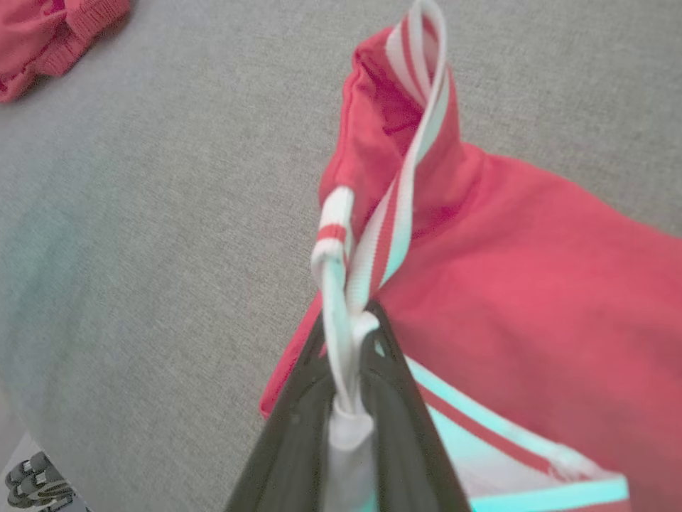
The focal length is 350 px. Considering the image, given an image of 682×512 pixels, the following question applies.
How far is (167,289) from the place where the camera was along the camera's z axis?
0.610 feet

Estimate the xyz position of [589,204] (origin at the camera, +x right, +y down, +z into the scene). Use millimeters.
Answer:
(90, -19, 126)

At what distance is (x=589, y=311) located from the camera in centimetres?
11.3

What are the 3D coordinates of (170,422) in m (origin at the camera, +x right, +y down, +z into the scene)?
(-0.084, 0.081, 0.165)

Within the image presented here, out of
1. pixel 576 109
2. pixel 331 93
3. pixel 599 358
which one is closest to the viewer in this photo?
pixel 599 358

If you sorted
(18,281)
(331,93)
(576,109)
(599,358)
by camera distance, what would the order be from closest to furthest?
(599,358), (576,109), (331,93), (18,281)

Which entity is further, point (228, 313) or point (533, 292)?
point (228, 313)

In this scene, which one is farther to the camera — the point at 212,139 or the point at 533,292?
the point at 212,139

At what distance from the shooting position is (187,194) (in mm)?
201

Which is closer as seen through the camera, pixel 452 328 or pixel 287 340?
pixel 452 328

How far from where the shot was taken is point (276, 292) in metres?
0.163

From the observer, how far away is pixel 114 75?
27.0 centimetres

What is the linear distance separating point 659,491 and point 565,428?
0.104 ft

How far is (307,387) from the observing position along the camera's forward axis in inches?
2.71

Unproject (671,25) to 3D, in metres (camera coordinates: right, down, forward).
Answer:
(0.150, -0.105, 0.155)

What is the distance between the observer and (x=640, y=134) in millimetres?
138

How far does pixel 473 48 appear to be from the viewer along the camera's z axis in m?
0.178

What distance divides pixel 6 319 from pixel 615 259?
0.347m

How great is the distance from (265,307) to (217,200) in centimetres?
7.0

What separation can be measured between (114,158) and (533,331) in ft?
0.856

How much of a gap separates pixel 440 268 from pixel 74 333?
21.3 centimetres

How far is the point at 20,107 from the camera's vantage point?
1.011 feet

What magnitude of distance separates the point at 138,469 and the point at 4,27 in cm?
33.6
